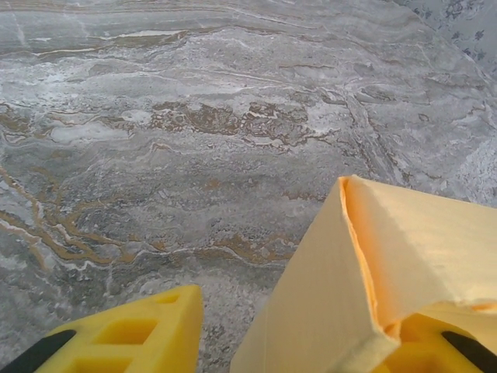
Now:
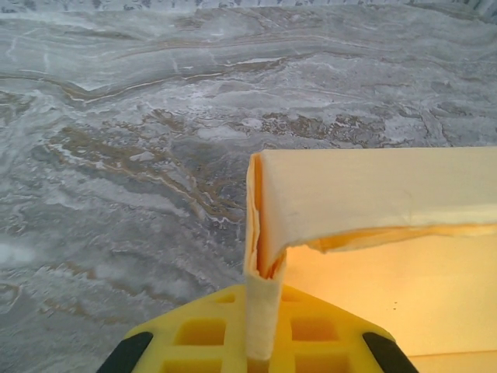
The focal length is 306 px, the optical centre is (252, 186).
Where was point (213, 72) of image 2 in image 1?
[83, 47]
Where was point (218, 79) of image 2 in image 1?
[90, 57]
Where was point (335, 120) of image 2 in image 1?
[249, 110]
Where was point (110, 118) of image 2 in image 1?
out of view
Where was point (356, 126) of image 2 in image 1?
[273, 116]
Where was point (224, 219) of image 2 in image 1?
[87, 264]
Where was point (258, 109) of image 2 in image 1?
[146, 97]
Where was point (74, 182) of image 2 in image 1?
out of view
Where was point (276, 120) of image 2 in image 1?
[171, 111]
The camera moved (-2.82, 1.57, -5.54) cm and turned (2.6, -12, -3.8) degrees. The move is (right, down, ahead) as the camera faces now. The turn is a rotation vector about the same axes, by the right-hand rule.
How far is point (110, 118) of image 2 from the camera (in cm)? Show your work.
Match in image 1: out of view, so can't triangulate
Depth by eye ≈ 23.4 cm
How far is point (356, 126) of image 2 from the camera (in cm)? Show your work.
Match in image 1: (273, 116)
Lens distortion: small
Without the rotation = (273, 116) rotated by (-2.6, 12, 3.8) degrees = (343, 132)
Parallax in x = 343 - 356 = -13 px
Pixels from centre = 343 - 252 = 91 px
Depth = (focal length · move right - pixels from centre · move ahead) / parallax = (306 · (-2.82) - 91 · (-5.54)) / (-13) = (-862.92 - (-504.14)) / (-13) = -358.78 / (-13) = 27.6 cm
